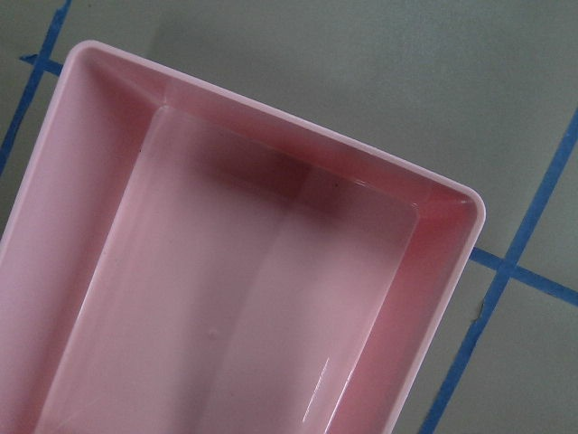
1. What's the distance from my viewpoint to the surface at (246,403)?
about 33.7cm
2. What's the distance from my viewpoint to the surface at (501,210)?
about 31.8cm
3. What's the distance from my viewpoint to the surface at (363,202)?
about 32.5cm
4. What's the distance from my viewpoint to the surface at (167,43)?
about 33.8cm
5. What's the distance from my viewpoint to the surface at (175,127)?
about 33.6cm
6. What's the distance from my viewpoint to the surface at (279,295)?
about 33.2cm
